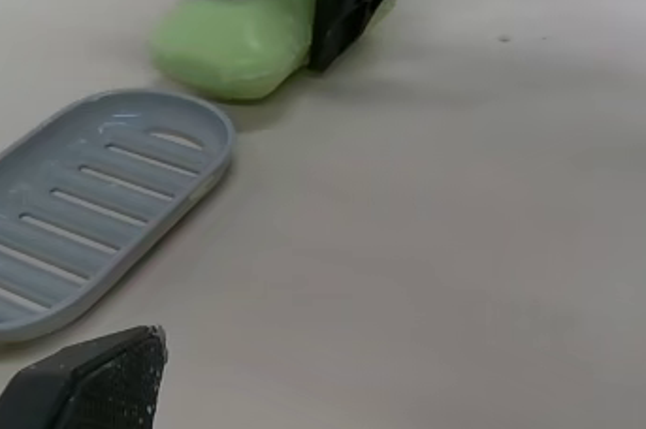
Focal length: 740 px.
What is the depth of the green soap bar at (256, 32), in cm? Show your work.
True size ≈ 5.2 cm
Edge pixels: (162, 73), (313, 9)
Size in the image = √((313 − 162)² + (73 − 9)²) = 164 px
Distance = focal length × true size / size in the image = 740 × 5.2 / 164 = 23.5 cm
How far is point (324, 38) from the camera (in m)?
0.231
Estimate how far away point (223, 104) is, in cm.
22.9
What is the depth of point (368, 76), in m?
0.240
